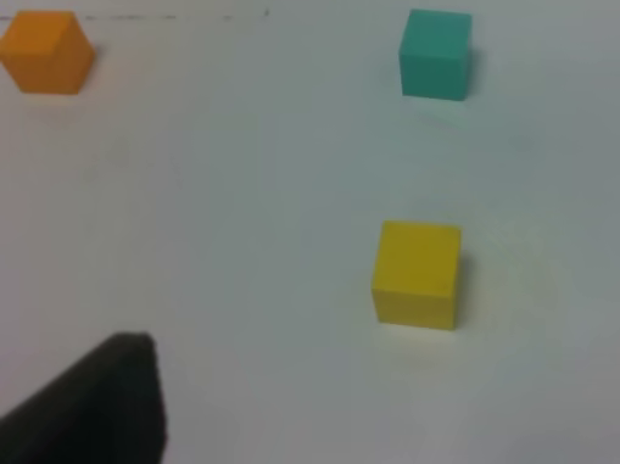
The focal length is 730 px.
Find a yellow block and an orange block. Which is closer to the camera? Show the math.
Yellow block: pixel (417, 275), depth ≈ 32.0 cm
Orange block: pixel (46, 52), depth ≈ 43.4 cm
Compare the depths: 32.0 < 43.4
Closer to the camera: yellow block
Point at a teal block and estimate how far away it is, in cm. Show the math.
Position in the image: (434, 55)
Edge pixels: (431, 97), (439, 11)
Apparent size = sqrt((439 - 431)^2 + (97 - 11)^2) = 86 px
Physical size ≈ 4.9 cm
Depth = focal length * physical size / apparent size = 730 * 4.9 / 86 = 41.6 cm
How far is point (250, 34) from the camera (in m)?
0.481
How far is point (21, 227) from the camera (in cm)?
39.7
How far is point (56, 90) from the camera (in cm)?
45.7
